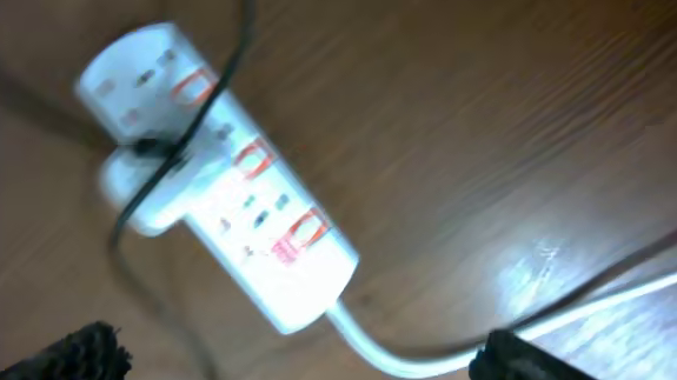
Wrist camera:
Q: Along the approach vector, what's the offset from the TCP to the socket seen at column 234, row 195?
A: 14.5 centimeters
Q: Report the distance the adapter seen at column 147, row 195 lies ahead of the fingertips along the gripper's heading.
A: 11.9 centimeters
Q: Is the target, the socket seen at column 234, row 195, left or right of where the fingers are?
A: left
